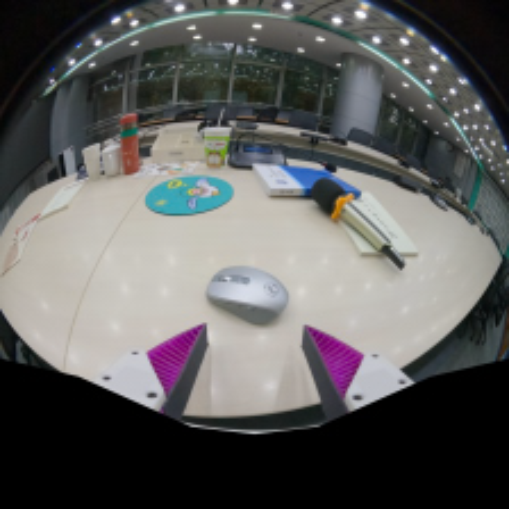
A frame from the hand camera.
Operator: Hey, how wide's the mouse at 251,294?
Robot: About 57 mm.
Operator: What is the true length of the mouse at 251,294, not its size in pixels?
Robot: About 94 mm.
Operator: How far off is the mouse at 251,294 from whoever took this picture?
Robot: About 218 mm.
